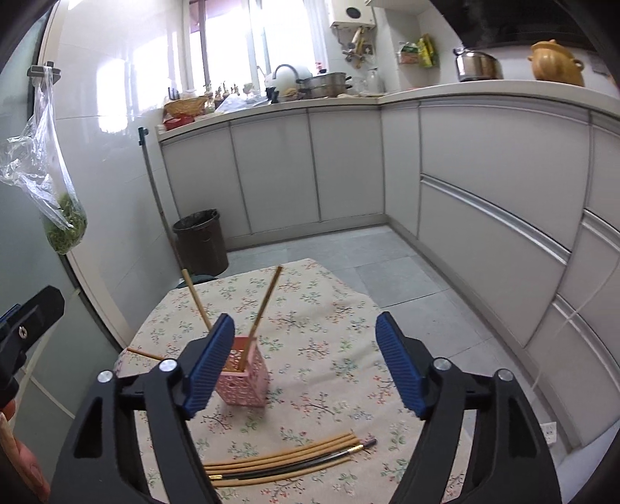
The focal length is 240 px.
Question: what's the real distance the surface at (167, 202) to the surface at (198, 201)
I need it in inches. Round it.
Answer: They're about 7 inches apart.

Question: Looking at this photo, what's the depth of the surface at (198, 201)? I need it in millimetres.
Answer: About 1223 millimetres.

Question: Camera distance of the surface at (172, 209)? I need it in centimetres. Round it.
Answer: Its depth is about 116 centimetres.

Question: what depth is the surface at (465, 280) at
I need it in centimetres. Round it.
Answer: Its depth is about 75 centimetres.

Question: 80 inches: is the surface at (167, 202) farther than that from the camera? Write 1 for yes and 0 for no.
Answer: 0

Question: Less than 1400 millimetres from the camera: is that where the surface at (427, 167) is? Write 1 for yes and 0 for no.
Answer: 1

